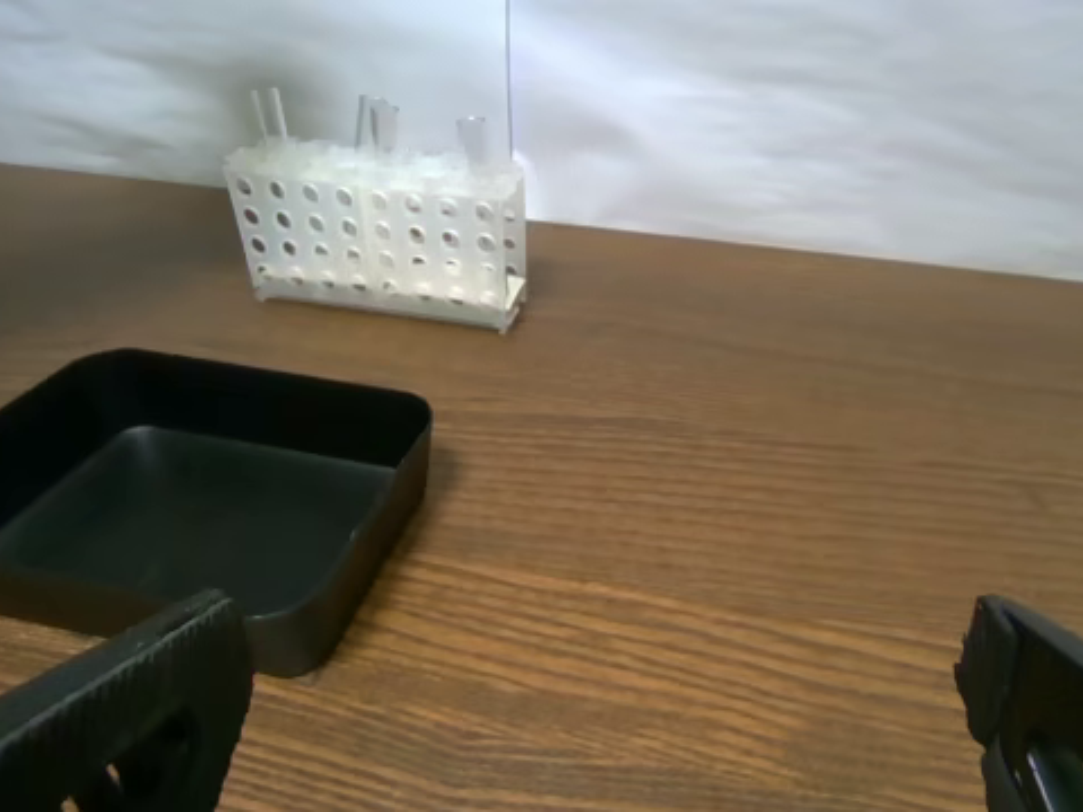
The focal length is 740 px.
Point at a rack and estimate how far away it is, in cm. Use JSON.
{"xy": [375, 237], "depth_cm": 44.1}
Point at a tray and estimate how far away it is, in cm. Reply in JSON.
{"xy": [373, 531], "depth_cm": 28.1}
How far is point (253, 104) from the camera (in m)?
0.614
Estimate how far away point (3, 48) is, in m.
0.626
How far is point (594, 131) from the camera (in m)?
0.576
